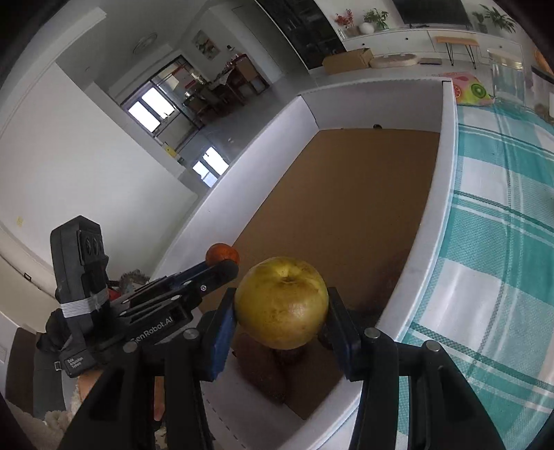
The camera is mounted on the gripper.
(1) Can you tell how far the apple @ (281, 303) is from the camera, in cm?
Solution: 9.1 centimeters
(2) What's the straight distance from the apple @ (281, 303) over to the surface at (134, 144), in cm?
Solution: 192.1 centimeters
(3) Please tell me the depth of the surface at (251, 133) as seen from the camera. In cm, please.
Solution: 231.8 centimeters
